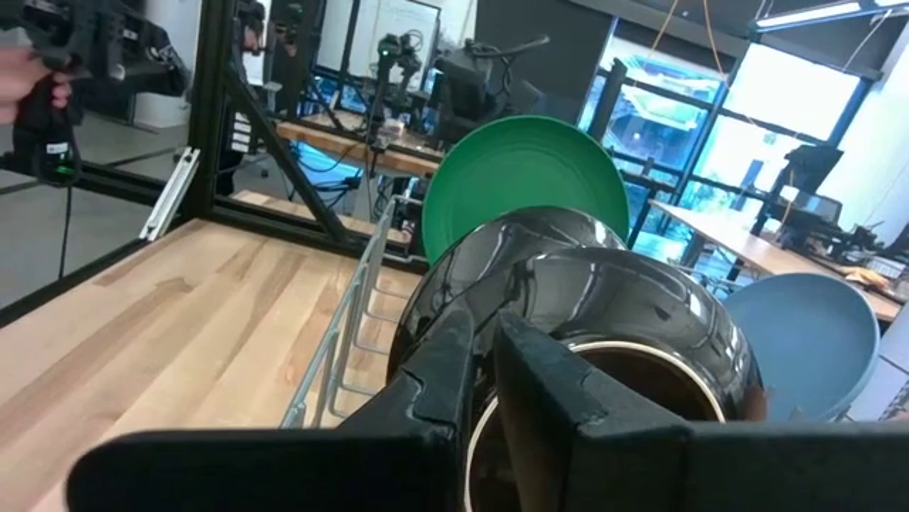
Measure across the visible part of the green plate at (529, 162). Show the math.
True size ≈ 22.7 cm
Opposite edges: (426, 195), (618, 172)
Size in the image = sqrt((618 - 426)^2 + (195 - 172)^2) = 193 px
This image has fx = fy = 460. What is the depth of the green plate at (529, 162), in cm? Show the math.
Distance from the camera = focal length * true size / size in the image = 460 * 22.7 / 193 = 54.1 cm
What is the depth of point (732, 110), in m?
4.40
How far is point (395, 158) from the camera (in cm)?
195.5
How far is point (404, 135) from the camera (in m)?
2.38
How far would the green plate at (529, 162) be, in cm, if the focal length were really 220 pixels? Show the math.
Distance from the camera = focal length * true size / size in the image = 220 * 22.7 / 193 = 25.9 cm
